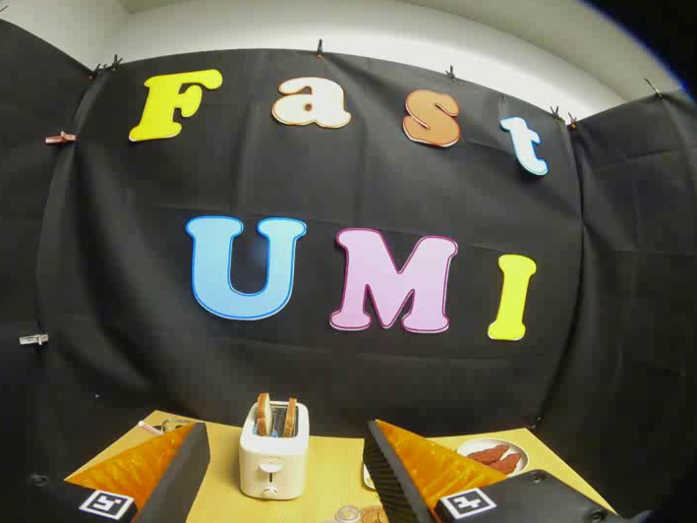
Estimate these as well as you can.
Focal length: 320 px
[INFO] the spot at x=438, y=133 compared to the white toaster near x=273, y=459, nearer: The white toaster near x=273, y=459.
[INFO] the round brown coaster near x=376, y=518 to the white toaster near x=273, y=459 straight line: 25.7 centimetres.
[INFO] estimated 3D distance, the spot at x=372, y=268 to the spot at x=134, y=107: 98.1 centimetres.
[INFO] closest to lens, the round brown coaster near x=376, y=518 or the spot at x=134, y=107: The round brown coaster near x=376, y=518.
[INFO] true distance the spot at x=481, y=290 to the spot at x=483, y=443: 51.6 centimetres.
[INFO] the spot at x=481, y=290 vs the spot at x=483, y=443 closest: The spot at x=483, y=443.
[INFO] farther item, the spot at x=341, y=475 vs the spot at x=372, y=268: The spot at x=372, y=268.
